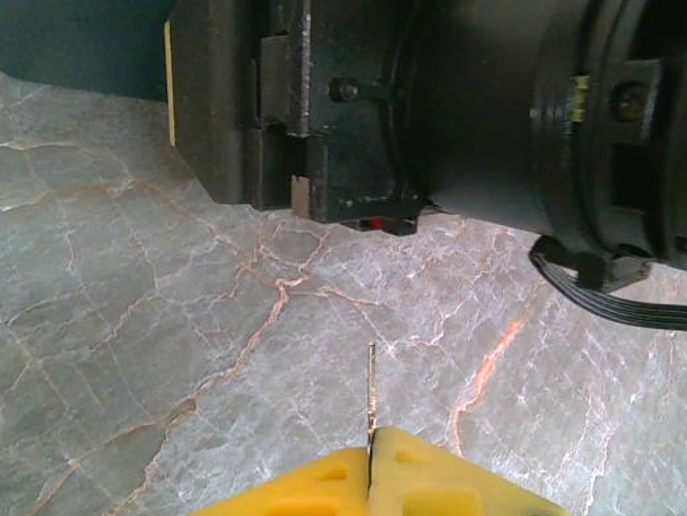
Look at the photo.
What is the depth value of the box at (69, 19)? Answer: 190 millimeters
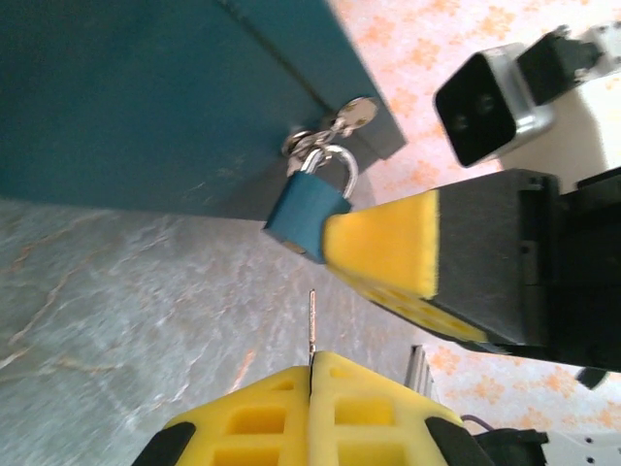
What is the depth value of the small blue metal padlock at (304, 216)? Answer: 130 millimeters
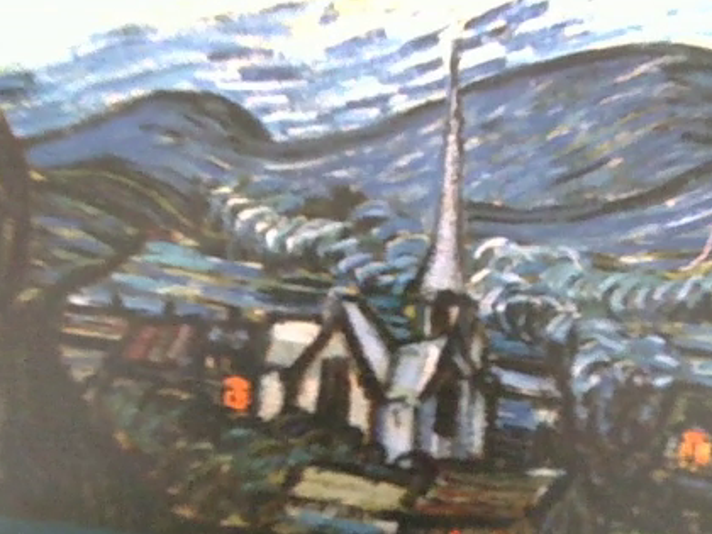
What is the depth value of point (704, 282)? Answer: 50 millimeters
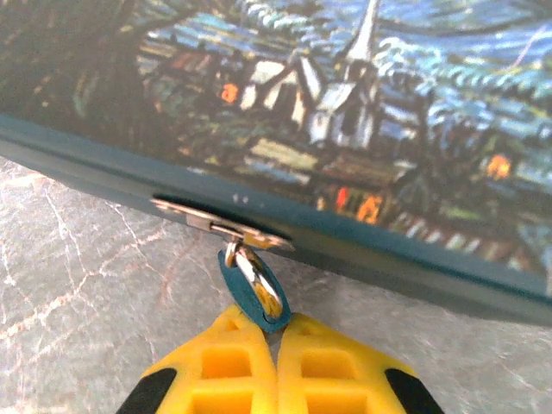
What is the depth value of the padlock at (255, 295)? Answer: 79 millimeters
